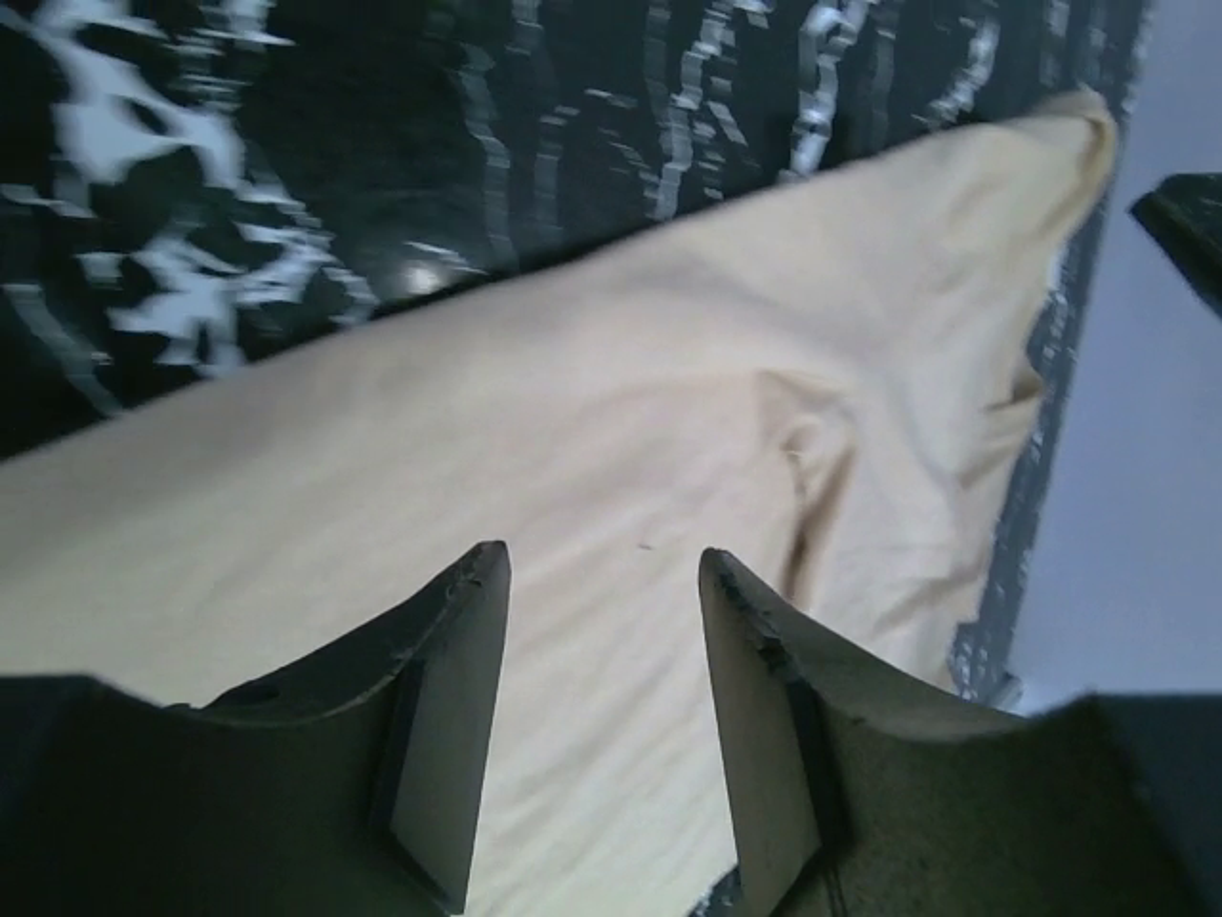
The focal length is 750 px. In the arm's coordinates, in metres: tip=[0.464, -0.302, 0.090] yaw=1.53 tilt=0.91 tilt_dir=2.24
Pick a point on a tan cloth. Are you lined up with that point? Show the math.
Tan cloth: pixel (783, 381)
Where the gripper would land if lowered straight down: (417, 473)
Error right in the image ≈ 0.162 m
Error up in the image ≈ 0.003 m
Image right, in the arm's axes = (cos(yaw), sin(yaw)) = (cos(1.53), sin(1.53)) = (0.041, 0.999)
Image up, in the arm's axes = (-sin(yaw), cos(yaw)) = (-0.999, 0.041)
Move = error right × image right + error up × image up = 0.162 × (0.041, 0.999) + 0.003 × (-0.999, 0.041) = (0.004, 0.162) m
New position = tip + move = (0.464, -0.302) + (0.004, 0.162) = (0.468, -0.140) m
Distance to move = √(0.004² + 0.162²) = 0.162 m
Lined up (within 0.02 m)? 0.162 ≥ 0.02, so no
